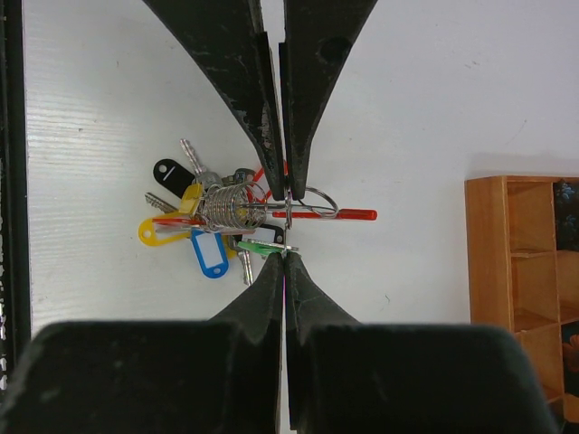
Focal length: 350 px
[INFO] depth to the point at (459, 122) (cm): 41.4
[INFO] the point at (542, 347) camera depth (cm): 41.9
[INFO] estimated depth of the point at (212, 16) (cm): 6.9
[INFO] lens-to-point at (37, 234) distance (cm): 24.3
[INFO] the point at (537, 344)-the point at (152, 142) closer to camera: point at (152, 142)
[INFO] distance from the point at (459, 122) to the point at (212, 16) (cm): 41.3
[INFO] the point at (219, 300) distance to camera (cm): 29.3
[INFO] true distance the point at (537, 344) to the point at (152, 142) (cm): 48.4
